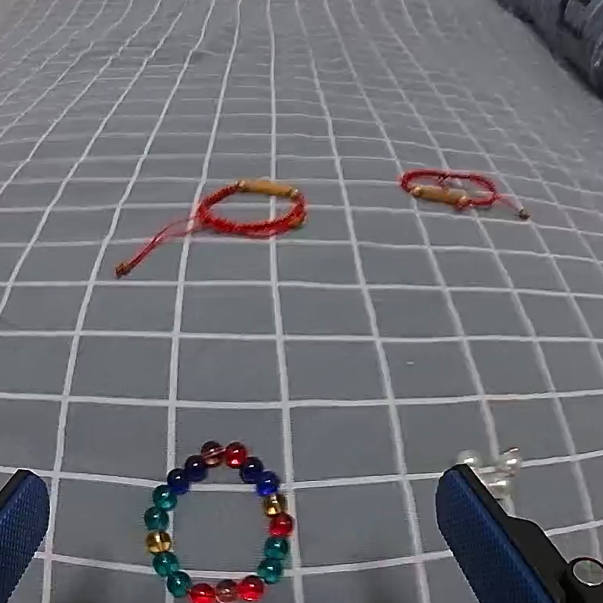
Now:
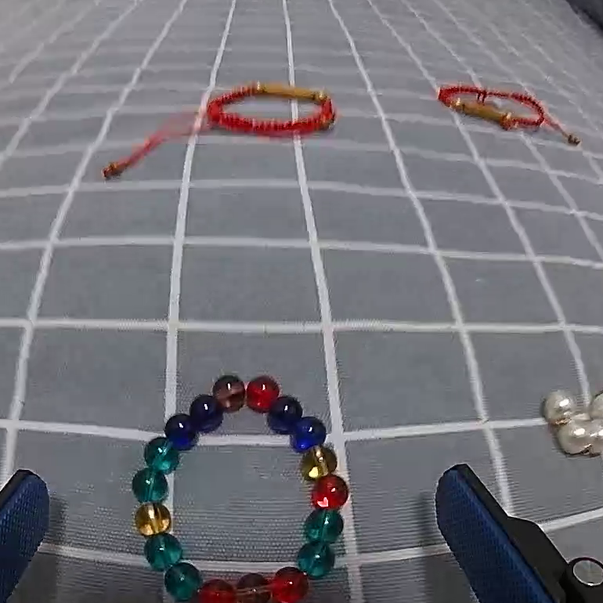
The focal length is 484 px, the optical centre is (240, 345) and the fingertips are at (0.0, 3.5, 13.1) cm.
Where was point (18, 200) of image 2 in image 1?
[46, 290]
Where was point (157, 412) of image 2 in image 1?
[161, 467]
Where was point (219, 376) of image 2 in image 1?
[205, 441]
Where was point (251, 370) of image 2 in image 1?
[228, 438]
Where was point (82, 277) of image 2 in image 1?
[103, 362]
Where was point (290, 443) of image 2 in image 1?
[256, 490]
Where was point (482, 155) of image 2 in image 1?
[431, 242]
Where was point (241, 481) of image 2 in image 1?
[220, 516]
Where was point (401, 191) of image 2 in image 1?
[355, 285]
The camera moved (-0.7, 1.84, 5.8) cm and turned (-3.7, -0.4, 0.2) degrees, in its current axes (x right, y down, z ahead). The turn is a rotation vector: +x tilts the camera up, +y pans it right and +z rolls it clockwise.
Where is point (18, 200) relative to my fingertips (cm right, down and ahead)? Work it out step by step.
Same point in image 1: (46, 290)
Lens distortion: too large to triangulate
Depth ≈ 19.3 cm
Right of the camera ≈ -10.0 cm
Down from the camera ≈ -6.5 cm
Offset = (right, down, depth) - fingertips = (-10.0, -6.5, 19.3) - (0.0, 3.5, 13.1) = (-10.0, -10.0, 6.2) cm
If I closed now, would that point be between the fingertips? no
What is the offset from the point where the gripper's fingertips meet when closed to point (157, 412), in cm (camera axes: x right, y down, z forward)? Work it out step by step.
Same point in image 1: (161, 467)
Lens distortion: too large to triangulate
Depth ≈ 14.1 cm
Right of the camera = (x - centre x) * depth / focal length = (157 - 240) * 14.1 / 484 = -2.4 cm
Down from the camera = (y - centre y) * depth / focal length = (412 - 345) * 14.1 / 484 = 2.0 cm
Offset = (right, down, depth) - fingertips = (-2.4, 2.0, 14.1) - (0.0, 3.5, 13.1) = (-2.4, -1.5, 1.0) cm
If I closed now, would that point be between the fingertips? maybe
